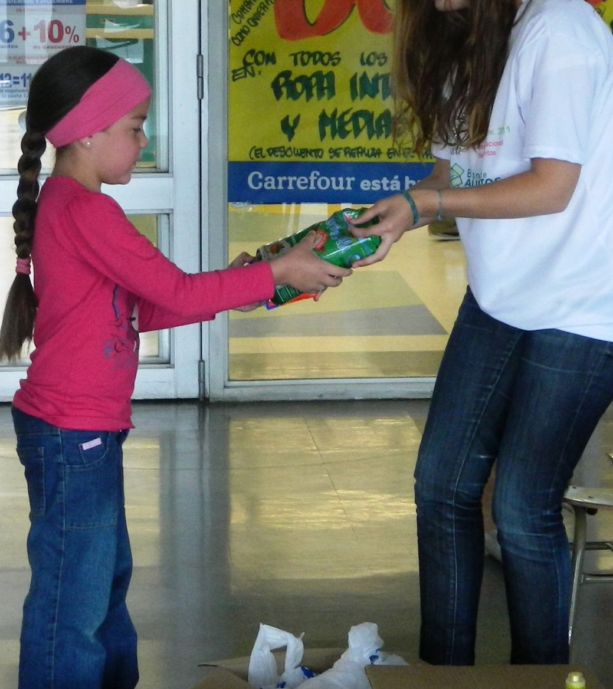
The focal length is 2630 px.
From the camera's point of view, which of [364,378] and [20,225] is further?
[364,378]

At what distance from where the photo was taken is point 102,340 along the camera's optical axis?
4.72 meters

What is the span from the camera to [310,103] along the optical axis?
10.6m

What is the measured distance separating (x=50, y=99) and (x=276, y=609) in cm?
246

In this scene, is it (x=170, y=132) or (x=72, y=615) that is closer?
(x=72, y=615)

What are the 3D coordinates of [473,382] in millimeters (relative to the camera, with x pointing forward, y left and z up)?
(4902, -311, -71)

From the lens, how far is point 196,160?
10499 mm

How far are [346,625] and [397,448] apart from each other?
3123mm

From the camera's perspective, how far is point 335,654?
4.92 meters

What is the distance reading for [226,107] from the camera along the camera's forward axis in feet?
34.5

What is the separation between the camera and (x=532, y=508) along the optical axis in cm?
476

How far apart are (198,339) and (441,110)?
5.99 metres

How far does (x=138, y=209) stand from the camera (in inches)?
414

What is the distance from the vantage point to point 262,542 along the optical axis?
7.83 meters

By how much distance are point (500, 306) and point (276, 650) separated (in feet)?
2.65

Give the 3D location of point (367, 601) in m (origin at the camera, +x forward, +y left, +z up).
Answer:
(6.97, -0.16, -0.68)

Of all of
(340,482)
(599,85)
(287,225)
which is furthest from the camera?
(287,225)

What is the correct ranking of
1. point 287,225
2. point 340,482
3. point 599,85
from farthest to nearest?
point 287,225 > point 340,482 > point 599,85

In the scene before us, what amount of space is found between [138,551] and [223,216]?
3219 millimetres

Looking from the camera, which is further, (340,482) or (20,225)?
(340,482)

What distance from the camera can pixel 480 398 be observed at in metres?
4.89

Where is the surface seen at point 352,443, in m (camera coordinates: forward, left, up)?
(9.85, -0.17, -0.37)

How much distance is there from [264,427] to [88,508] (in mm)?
5506
